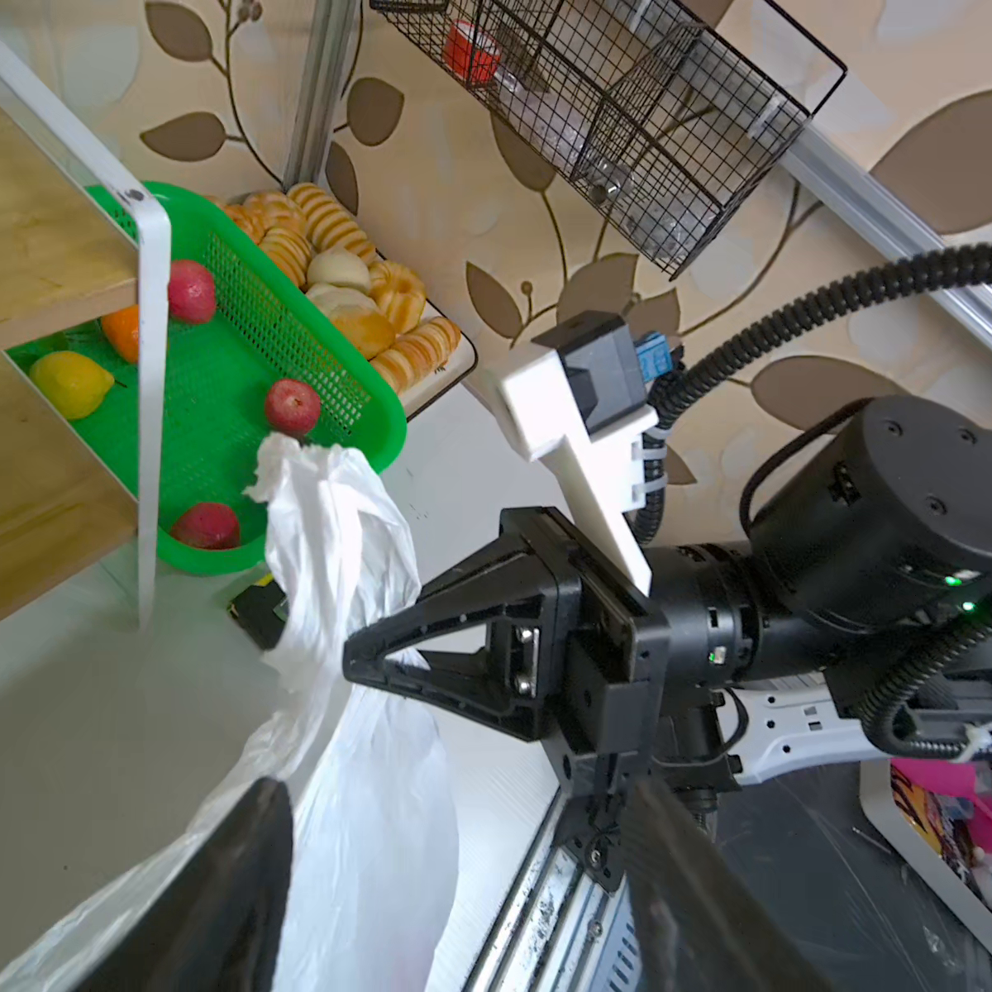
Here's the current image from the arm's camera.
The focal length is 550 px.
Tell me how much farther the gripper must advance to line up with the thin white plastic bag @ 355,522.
4.3 inches
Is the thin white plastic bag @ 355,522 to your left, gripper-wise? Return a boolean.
True
